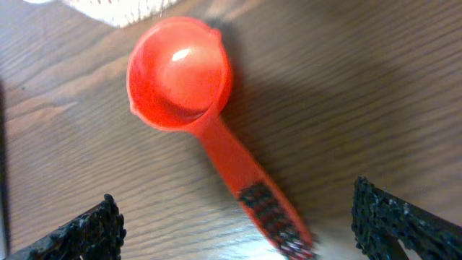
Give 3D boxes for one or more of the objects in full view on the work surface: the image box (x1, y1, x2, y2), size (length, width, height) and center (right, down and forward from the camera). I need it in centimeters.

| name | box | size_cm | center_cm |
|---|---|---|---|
| red plastic scoop | [127, 17, 312, 251] | [14.6, 6.4, 3.1] | [-1.5, 0.4, 13.9] |

